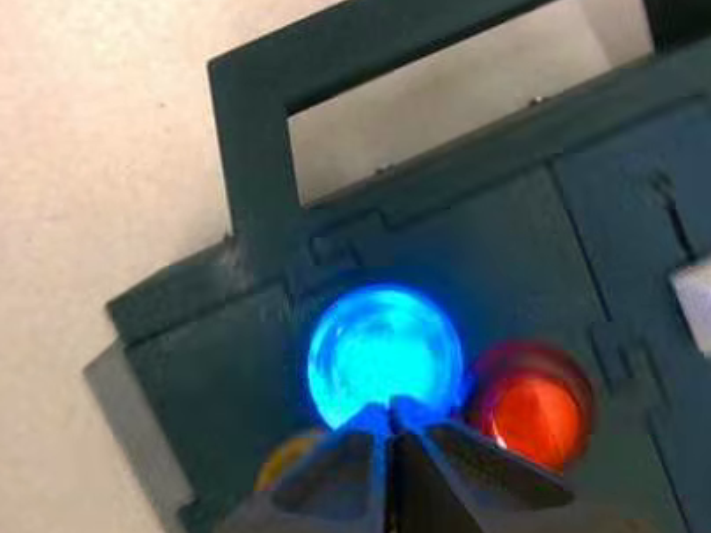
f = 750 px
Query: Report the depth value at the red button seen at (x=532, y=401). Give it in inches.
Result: 6.3 inches from the camera.
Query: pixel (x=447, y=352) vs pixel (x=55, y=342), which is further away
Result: Pixel (x=55, y=342), it's more distant.
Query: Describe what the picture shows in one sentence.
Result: A gripper is held over a dark case with a handle, which has a glowing blue button and a red button on it, resting on a pale surface.
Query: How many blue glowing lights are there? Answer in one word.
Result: One
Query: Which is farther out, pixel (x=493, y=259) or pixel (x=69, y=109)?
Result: Pixel (x=69, y=109) is farther.
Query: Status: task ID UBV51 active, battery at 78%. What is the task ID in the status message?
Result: The task ID is UBV51.
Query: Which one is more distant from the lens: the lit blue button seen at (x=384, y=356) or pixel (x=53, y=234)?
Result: Pixel (x=53, y=234) sits farther back.
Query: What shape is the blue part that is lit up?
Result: It is round.
